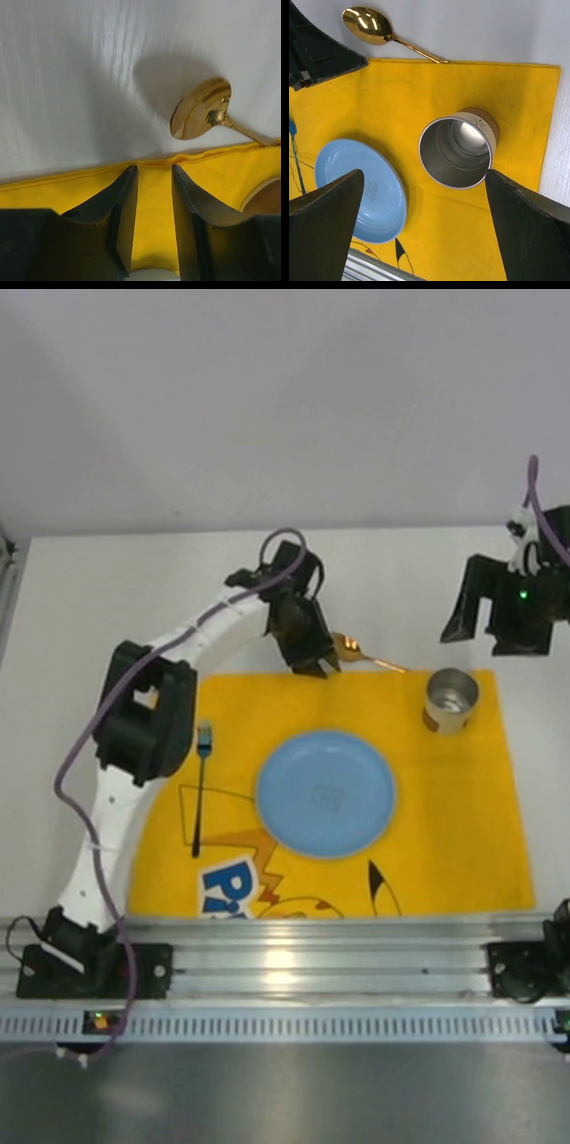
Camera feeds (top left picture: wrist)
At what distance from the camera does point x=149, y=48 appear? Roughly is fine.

The range from the camera to point x=149, y=48 is 107 mm.

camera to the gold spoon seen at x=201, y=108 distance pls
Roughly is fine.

Looking through the camera, the gold spoon seen at x=201, y=108 is about 129 mm away.

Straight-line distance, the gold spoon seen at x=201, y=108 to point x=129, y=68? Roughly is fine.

The Euclidean distance from the gold spoon seen at x=201, y=108 to point x=129, y=68 measures 48 mm.

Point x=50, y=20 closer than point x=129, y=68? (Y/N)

Y

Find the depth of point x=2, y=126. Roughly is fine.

Point x=2, y=126 is at a depth of 101 mm.

